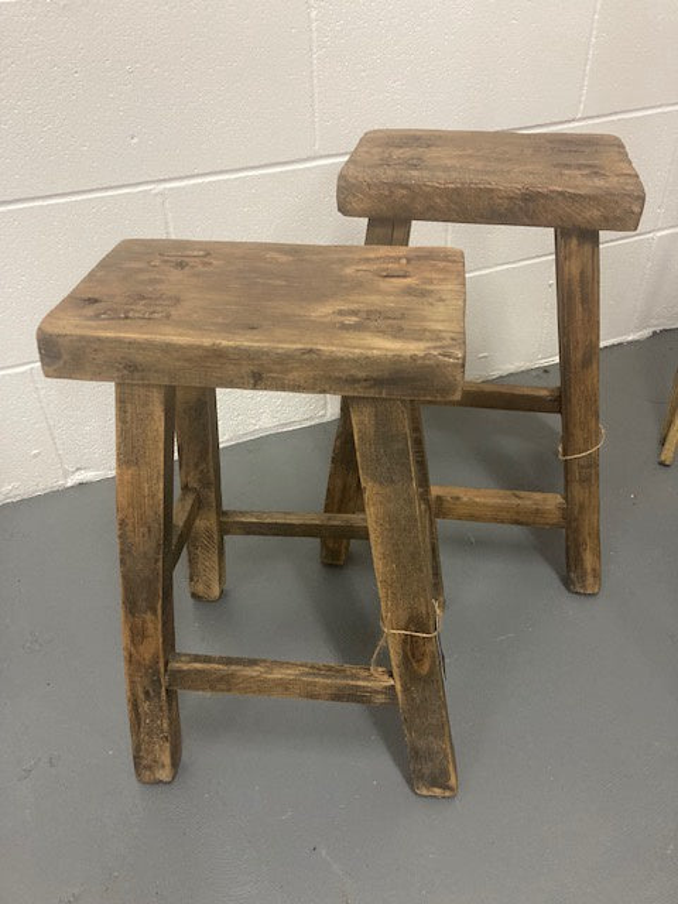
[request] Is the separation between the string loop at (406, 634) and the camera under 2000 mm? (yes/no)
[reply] yes
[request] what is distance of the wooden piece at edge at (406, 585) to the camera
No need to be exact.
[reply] 1114 mm
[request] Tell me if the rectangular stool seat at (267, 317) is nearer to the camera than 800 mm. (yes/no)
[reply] no
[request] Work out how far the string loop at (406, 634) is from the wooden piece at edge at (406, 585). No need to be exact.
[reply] 57 mm
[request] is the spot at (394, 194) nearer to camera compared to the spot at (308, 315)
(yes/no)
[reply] no
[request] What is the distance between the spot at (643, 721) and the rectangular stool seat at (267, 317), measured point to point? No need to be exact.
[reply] 644 mm
